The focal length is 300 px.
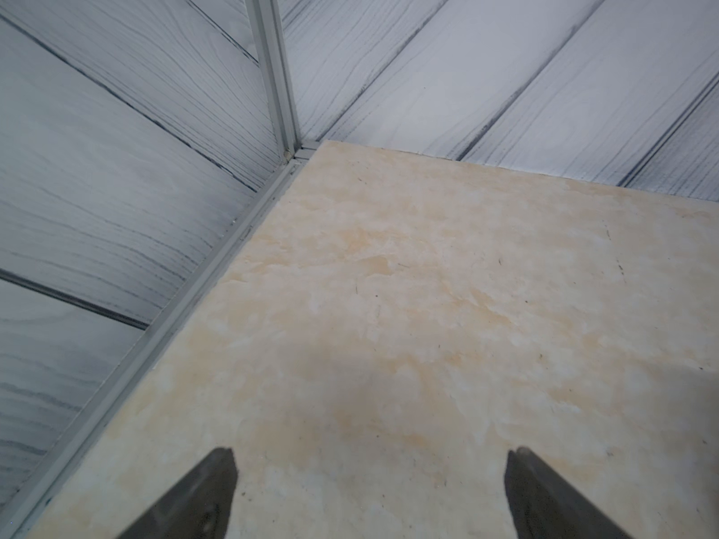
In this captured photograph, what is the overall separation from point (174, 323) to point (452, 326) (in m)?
0.269

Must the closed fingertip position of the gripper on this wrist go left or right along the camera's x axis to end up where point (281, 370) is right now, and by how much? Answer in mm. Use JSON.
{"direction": "left", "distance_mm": 64}

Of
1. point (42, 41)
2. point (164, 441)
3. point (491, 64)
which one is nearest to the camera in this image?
point (164, 441)

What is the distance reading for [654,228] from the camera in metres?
0.348

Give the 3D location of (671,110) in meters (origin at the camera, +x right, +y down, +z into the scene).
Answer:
(0.387, -0.185, 0.382)

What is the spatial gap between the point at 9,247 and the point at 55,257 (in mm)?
31

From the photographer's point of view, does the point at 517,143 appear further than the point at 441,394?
Yes

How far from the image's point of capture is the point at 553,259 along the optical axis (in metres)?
0.319

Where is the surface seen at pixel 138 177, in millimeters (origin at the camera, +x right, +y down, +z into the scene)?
(-242, -94, 333)

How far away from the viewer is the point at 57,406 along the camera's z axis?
271 mm

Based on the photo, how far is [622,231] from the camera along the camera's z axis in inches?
13.57

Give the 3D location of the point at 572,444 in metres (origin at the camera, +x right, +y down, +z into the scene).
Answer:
(0.152, 0.117, 0.212)

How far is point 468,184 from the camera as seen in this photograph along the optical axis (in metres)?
0.398

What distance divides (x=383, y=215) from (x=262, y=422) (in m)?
0.242

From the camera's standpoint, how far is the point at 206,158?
41.5cm

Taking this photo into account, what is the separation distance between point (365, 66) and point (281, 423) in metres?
0.442

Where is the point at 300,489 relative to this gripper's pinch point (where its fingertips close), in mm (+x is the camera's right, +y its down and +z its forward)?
(-39, 82, 100)

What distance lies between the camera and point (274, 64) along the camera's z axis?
17.45 inches

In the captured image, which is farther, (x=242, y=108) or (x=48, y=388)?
(x=242, y=108)

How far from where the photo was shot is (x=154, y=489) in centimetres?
19.3

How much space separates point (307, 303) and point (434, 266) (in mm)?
134

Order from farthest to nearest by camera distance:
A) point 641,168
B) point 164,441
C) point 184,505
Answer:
point 641,168 > point 164,441 > point 184,505

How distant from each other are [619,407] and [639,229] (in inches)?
8.74

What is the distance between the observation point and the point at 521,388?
23.6 centimetres

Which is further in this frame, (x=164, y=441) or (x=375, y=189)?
(x=375, y=189)

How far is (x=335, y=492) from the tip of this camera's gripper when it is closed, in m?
0.130

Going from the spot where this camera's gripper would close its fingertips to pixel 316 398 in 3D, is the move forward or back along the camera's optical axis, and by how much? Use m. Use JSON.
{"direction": "forward", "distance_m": 0.136}
